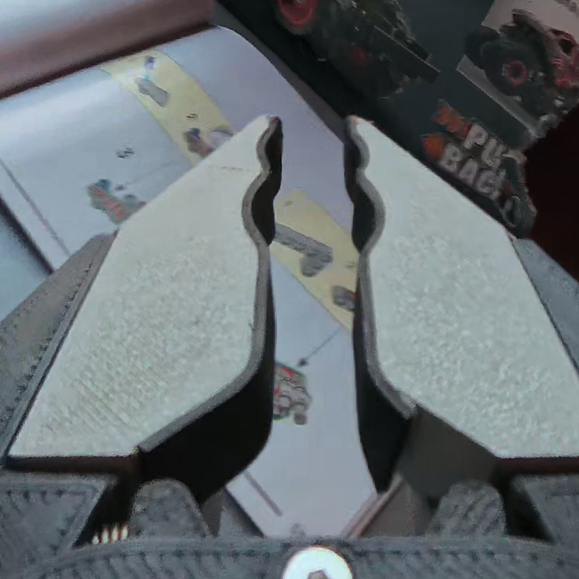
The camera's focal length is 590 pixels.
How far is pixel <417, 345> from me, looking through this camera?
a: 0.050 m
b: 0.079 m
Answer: b
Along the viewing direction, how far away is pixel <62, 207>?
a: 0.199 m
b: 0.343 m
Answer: a
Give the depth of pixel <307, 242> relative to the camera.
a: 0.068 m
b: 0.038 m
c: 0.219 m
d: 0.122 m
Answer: c
